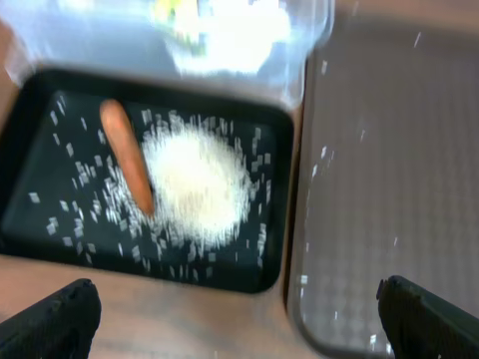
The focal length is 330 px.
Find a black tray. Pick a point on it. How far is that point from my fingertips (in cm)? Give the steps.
Where the fingertips would meet: pixel (233, 294), depth ≈ 9.5 cm
Black tray: pixel (31, 164), depth ≈ 32.1 cm
Forward = object depth − fingertip depth = 32.1 − 9.5 = 22.6 cm
Right of the fingertips ≈ -20.4 cm
Down from the fingertips ≈ -4.9 cm
Straight-line distance = √(forward² + right² + down²) = √(22.6² + (-20.4)² + (-4.9)²) = 30.8 cm
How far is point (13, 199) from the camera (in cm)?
30.8
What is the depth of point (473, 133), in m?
0.38
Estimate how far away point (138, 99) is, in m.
0.34
